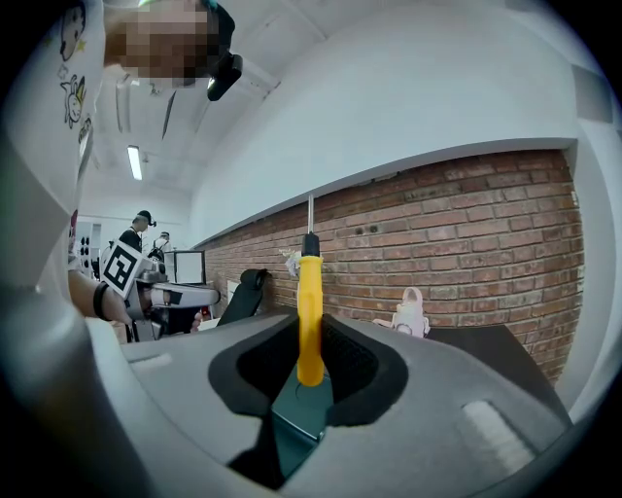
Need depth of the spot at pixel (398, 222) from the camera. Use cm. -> 56.6 cm.
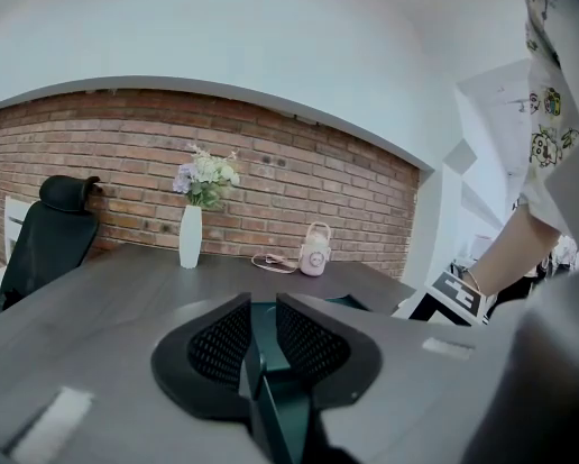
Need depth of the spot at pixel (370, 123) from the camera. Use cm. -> 68.3 cm.
